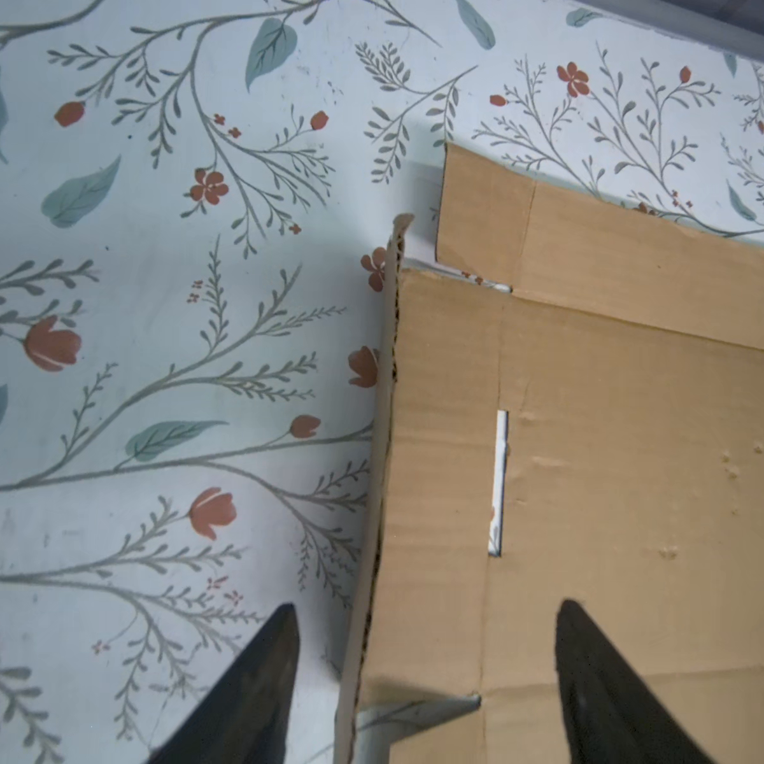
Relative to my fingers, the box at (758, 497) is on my right.
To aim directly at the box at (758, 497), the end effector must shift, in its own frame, down.
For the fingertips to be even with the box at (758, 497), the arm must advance 12 cm.
